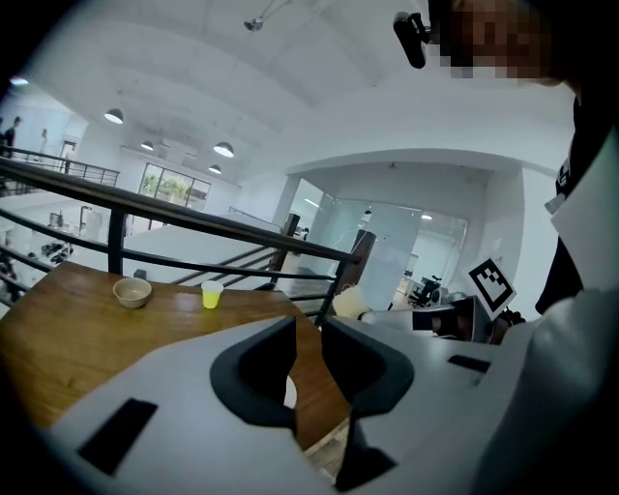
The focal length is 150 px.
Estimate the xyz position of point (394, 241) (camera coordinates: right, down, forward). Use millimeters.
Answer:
(1984, -106, 3138)

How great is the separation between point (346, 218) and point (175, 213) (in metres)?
4.127

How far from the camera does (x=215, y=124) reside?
296.5 cm

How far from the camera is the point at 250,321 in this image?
18.13 inches

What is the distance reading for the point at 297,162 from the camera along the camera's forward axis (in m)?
2.695

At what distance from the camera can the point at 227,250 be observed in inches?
80.76

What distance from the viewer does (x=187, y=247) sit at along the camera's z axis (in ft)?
5.381

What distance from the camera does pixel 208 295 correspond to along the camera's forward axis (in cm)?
41.2

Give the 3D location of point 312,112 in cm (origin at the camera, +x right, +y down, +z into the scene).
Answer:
(8.7, -295.4, 258.6)

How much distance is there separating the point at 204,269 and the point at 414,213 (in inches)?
151.79

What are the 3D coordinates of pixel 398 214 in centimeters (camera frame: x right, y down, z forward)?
(216.7, -76.4, 317.3)

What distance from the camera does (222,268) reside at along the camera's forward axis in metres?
0.650

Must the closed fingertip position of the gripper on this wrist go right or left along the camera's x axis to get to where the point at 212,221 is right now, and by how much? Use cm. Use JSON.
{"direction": "left", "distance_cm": 41.1}

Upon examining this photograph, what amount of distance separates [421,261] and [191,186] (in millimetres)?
8427

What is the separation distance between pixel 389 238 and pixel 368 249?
2185 mm

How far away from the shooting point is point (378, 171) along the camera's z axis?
303.4cm

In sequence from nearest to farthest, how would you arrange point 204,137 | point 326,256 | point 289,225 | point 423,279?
point 326,256 < point 289,225 < point 204,137 < point 423,279

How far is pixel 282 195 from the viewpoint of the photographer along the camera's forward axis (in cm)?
349.4

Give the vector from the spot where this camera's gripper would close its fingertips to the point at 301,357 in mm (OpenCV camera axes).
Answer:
(-31, 286, 273)

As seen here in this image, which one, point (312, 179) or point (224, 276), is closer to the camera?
point (224, 276)

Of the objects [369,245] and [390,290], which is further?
[390,290]

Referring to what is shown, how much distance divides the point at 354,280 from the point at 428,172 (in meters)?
2.831

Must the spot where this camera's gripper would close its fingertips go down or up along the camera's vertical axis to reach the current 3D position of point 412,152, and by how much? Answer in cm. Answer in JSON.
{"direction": "up", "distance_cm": 103.2}

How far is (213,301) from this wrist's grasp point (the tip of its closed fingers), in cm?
47.9

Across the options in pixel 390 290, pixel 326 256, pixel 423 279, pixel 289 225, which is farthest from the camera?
pixel 423 279

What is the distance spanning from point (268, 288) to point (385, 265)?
260.2cm

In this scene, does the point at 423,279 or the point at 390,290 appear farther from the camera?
the point at 423,279
